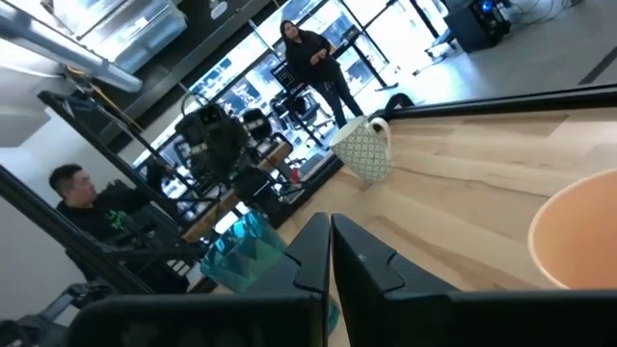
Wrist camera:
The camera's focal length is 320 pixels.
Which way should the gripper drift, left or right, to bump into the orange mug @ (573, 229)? Right.
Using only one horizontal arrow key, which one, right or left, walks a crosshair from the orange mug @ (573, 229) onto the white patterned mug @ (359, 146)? Left.
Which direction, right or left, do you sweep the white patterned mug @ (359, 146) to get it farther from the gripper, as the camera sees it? Right.
